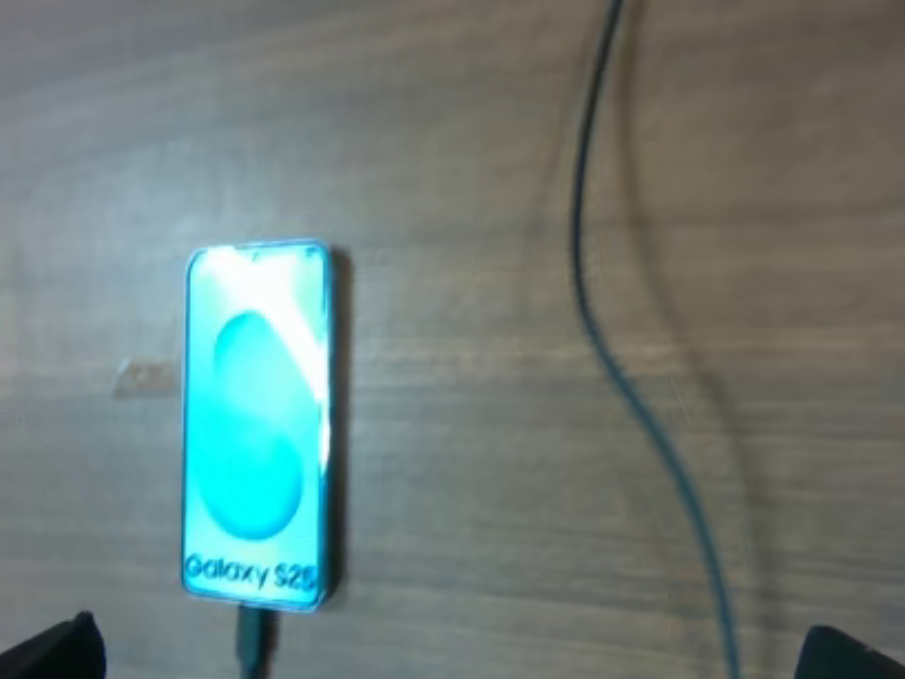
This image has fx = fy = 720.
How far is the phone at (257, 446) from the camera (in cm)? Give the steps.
Physical span ≈ 14.7 cm
Edges: (255, 604), (260, 244)
Span in the image = √((260 − 255)² + (604 − 244)²) = 360 px
Depth = focal length × physical span ÷ span in the image = 720 × 14.7 ÷ 360 = 29.4 cm
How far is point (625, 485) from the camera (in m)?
0.251
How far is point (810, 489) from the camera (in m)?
0.232
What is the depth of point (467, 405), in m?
0.270
